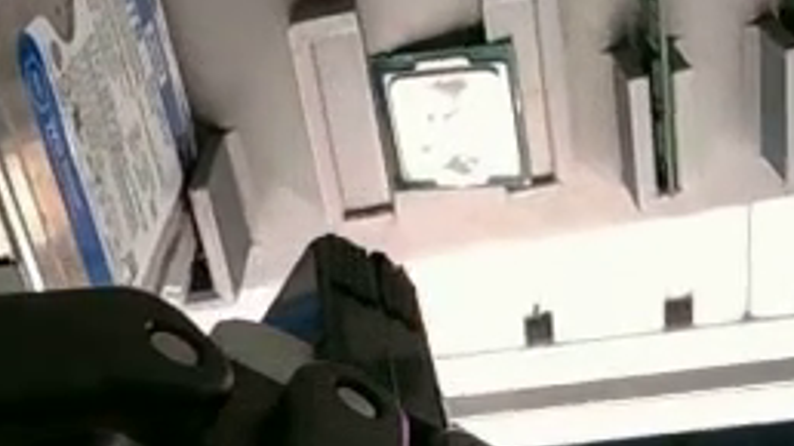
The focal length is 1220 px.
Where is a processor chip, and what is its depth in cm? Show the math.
Position in the image: (453, 115)
Edges: (441, 51), (461, 188)
Size in pixels = √((461 - 441)² + (188 - 51)²) = 138 px
Actual size ≈ 3.6 cm
Depth = focal length · actual size / size in pixels = 1220 · 3.6 / 138 = 31.8 cm
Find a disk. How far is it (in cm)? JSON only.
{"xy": [56, 90], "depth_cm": 21.6}
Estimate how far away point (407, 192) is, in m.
0.328
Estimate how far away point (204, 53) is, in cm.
31.5
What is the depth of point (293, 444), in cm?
11.2
